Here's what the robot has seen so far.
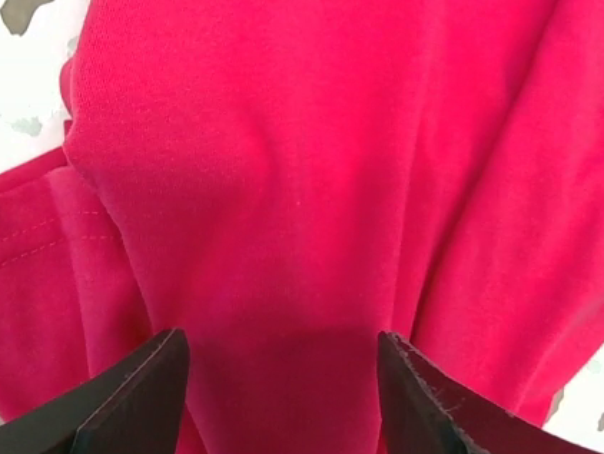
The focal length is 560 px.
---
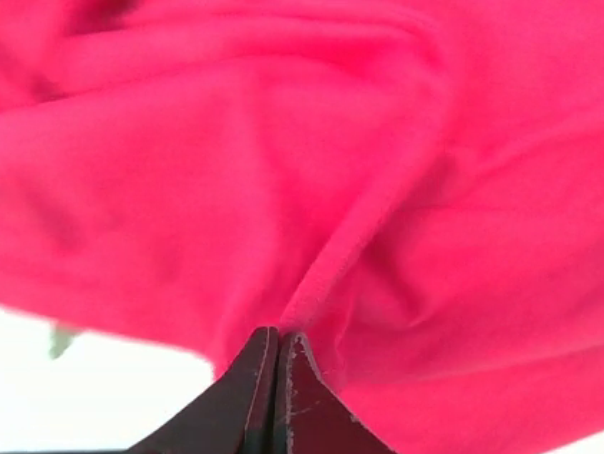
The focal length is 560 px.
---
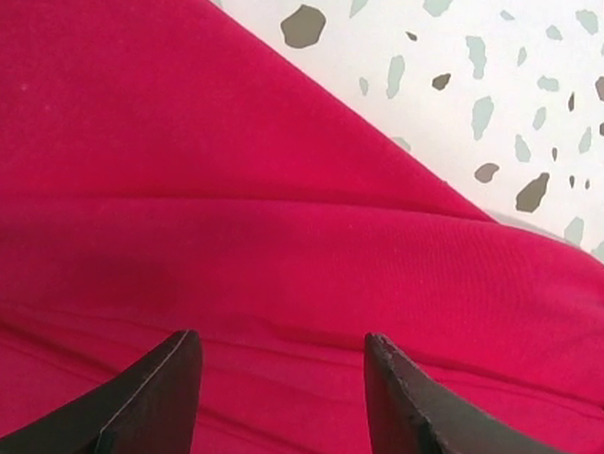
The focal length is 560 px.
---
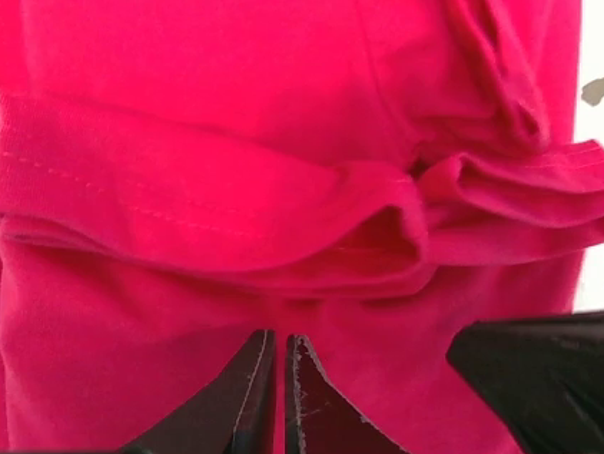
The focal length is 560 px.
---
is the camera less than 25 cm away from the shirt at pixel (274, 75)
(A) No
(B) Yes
B
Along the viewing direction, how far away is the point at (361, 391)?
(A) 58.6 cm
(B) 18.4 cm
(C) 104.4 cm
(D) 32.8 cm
B
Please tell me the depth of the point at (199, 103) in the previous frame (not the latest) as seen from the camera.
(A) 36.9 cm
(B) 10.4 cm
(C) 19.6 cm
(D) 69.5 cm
C
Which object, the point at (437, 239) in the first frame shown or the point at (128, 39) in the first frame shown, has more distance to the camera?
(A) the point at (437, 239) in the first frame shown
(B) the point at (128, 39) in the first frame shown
A
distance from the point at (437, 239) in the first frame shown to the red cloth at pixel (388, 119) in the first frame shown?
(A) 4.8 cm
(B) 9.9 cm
A
